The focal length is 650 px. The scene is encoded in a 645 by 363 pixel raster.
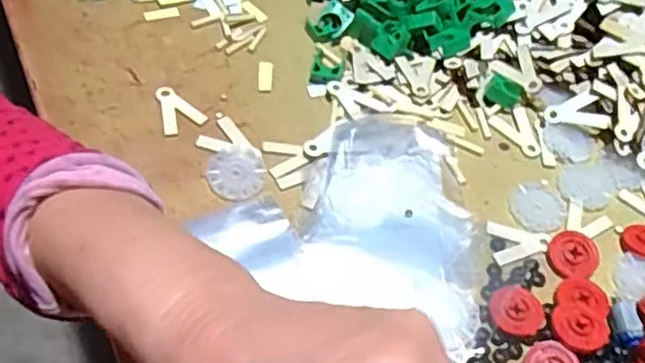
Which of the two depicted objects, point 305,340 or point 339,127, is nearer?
point 305,340

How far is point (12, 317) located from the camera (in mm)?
1065

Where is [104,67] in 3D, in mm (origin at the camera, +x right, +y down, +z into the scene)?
(-161, -84, 479)

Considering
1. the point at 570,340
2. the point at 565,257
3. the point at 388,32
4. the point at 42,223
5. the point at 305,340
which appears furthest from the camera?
the point at 388,32

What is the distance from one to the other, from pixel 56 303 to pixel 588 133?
0.396 m

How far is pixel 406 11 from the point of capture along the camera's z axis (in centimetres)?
52.7

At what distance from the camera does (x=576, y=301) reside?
0.401 m

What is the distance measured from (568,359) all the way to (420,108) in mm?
208

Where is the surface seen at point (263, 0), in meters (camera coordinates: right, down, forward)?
(-0.050, -0.153, 0.549)

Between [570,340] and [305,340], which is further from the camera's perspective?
[570,340]

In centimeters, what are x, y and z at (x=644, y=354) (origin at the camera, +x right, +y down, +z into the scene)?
(18.8, 10.1, 37.9)

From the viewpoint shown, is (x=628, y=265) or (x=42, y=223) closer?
(x=42, y=223)

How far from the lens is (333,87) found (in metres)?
0.488

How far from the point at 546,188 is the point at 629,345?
0.122 meters

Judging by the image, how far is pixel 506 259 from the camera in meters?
0.423

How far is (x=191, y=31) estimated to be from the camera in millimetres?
516

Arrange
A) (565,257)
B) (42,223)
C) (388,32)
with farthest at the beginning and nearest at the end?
(388,32), (565,257), (42,223)

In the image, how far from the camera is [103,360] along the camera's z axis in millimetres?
1041

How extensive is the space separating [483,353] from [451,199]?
109 millimetres

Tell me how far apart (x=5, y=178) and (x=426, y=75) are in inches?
12.87

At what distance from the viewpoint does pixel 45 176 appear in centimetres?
26.5

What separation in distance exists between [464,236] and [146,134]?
229 mm

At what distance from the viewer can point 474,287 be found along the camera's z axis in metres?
0.406
